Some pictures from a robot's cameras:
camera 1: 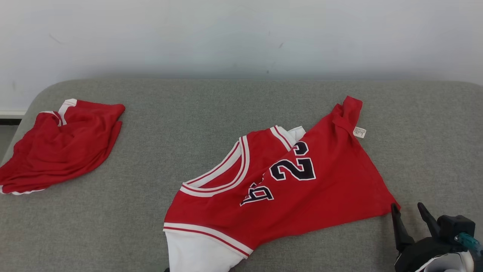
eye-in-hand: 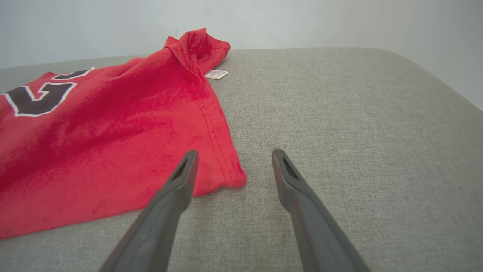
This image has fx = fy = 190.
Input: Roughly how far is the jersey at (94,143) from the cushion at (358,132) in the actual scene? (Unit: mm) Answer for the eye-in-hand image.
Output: About 245 mm.
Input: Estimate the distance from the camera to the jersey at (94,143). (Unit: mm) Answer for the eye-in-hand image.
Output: About 163 mm.
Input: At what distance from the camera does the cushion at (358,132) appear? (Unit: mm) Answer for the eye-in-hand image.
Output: About 175 mm.
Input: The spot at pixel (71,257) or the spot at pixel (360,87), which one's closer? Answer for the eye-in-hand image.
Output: The spot at pixel (71,257).
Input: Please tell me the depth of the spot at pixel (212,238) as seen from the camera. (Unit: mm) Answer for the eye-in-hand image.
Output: About 122 mm.
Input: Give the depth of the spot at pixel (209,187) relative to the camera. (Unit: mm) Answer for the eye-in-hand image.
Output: About 135 mm.
